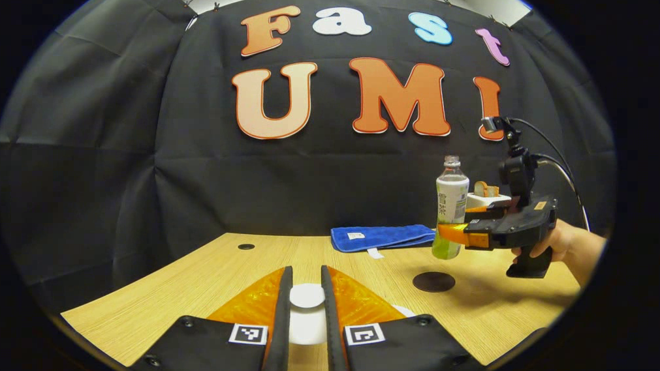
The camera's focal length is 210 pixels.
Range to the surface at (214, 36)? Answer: 572 mm
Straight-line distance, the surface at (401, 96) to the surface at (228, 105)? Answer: 623 mm
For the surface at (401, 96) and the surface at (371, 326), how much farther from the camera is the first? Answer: 578 mm
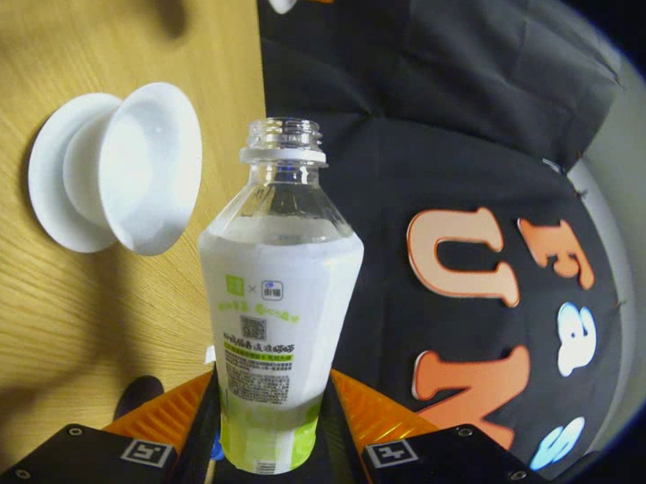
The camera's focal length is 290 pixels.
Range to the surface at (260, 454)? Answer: 99 mm
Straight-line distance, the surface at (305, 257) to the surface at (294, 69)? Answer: 870 mm
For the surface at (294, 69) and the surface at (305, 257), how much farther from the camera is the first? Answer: 633 mm
